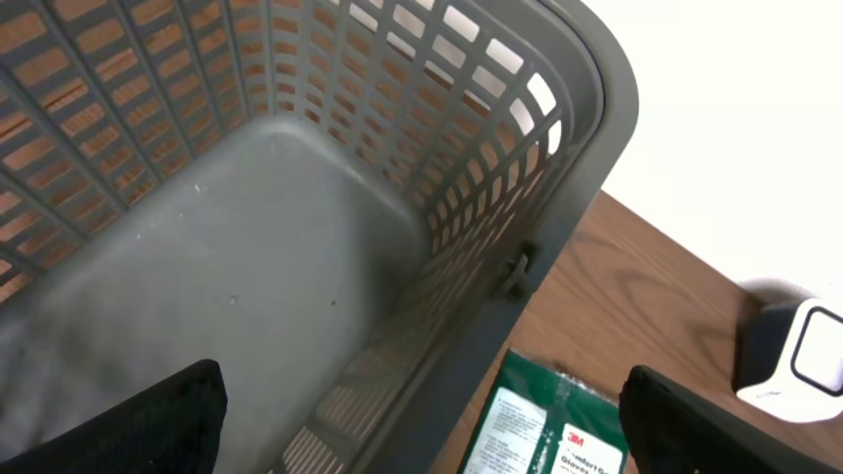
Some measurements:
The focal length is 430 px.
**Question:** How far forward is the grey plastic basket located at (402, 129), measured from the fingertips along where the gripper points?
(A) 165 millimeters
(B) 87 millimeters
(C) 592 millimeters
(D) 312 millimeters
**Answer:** (D) 312 millimeters

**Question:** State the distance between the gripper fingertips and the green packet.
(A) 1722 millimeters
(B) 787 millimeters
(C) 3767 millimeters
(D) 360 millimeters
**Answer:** (D) 360 millimeters

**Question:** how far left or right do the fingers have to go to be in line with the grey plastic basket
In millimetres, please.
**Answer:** Left: 20 millimeters

